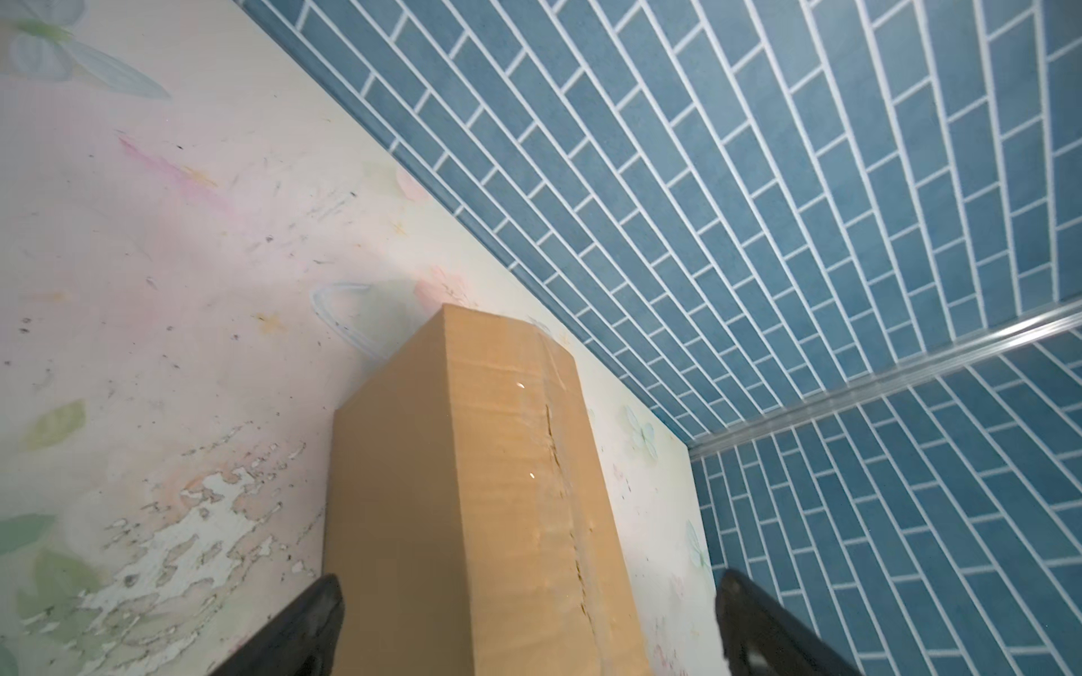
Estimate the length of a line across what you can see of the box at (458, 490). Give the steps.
Physical size ~ 20.5 cm
Edges: (329, 490), (606, 490)
Size in pixels = 606 - 329 = 277 px
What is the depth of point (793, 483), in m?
0.786
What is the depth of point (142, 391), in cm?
24.5
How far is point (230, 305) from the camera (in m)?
0.304
